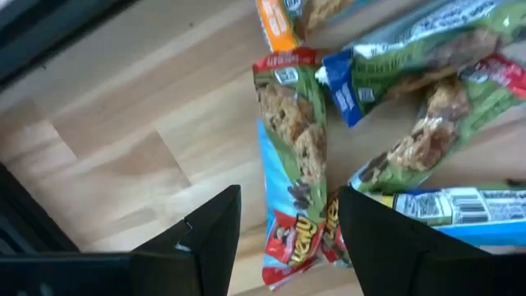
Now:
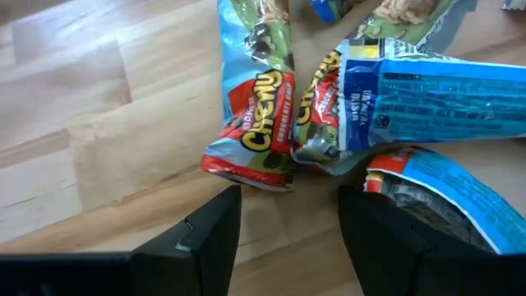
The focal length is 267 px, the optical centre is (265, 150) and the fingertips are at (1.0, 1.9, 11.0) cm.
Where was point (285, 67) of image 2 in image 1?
[320, 219]
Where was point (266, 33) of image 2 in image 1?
[307, 192]
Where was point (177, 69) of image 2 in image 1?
[222, 159]
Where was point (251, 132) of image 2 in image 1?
[294, 261]
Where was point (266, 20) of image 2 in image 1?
[307, 181]
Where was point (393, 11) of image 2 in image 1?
[405, 161]
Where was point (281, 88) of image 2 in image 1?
[316, 235]
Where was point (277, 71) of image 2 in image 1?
[313, 222]
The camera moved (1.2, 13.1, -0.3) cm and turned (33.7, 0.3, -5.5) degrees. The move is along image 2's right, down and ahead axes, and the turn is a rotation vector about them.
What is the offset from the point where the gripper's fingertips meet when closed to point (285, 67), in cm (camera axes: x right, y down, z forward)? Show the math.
Match in image 1: (320, 219)
Lens distortion: small
With the camera's turn undone = (320, 219) rotated by (-33.7, -0.3, 5.5) degrees = (323, 457)
Shift in y = 457 - 67 = 390 px
Pixels from centre = 457 - 150 = 307 px
Depth = (focal length × move down - pixels from centre × move ahead) / shift = (267 × 13.1 - 307 × (-0.3)) / 390 = (3497.7 - (-92.1)) / 390 = 3589.8 / 390 = 9.2 cm
Right of the camera = (x - centre x) × depth / focal length = (285 - 265) × 9.2 / 267 = 0.7 cm
Down from the camera = (y - centre y) × depth / focal length = (67 - 150) × 9.2 / 267 = -2.9 cm
Offset = (right, down, depth) - fingertips = (0.7, -2.9, 9.2) - (1.0, 1.9, 11.0) = (-0.3, -4.8, -1.8) cm
Would closing now pinch that exact spot? no
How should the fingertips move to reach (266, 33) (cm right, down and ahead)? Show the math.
Match in image 1: (307, 192)
Lens distortion: small
With the camera's turn undone = (307, 192) rotated by (-33.7, -0.3, 5.5) degrees = (305, 402)
Shift in y = 402 - 33 = 369 px
Pixels from centre = 402 - 150 = 252 px
Depth = (focal length × move down - pixels from centre × move ahead) / shift = (267 × 13.1 - 252 × (-0.3)) / 369 = (3497.7 - (-75.6)) / 369 = 3573.3 / 369 = 9.7 cm
Right of the camera = (x - centre x) × depth / focal length = (266 - 265) × 9.7 / 267 = 0.0 cm
Down from the camera = (y - centre y) × depth / focal length = (33 - 150) × 9.7 / 267 = -4.3 cm
Offset = (right, down, depth) - fingertips = (0.0, -4.3, 9.7) - (1.0, 1.9, 11.0) = (-1.0, -6.2, -1.3) cm
Would closing now pinch that exact spot? no
